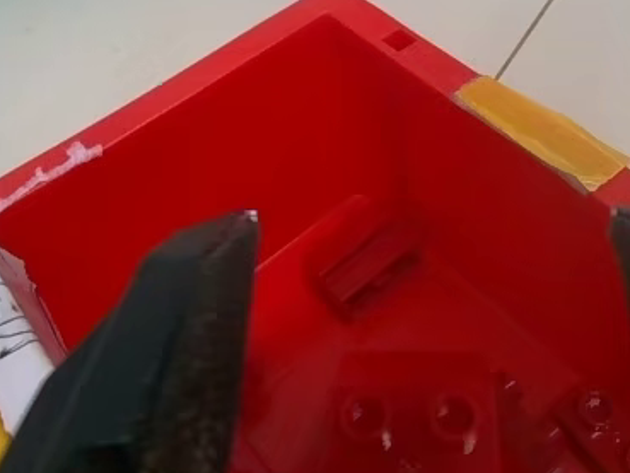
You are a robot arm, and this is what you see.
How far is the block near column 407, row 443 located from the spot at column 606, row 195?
2.3 inches
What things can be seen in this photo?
A red bin with red block-like pieces inside, a strip of yellow tape on its rim, dark gripper fingers and a pale surface around it.
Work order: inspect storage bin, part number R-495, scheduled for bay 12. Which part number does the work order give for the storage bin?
The part number given is R-495.
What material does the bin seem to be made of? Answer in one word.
Plastic
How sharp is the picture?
Soft and somewhat blurry.
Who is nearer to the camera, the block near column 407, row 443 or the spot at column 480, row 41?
the block near column 407, row 443
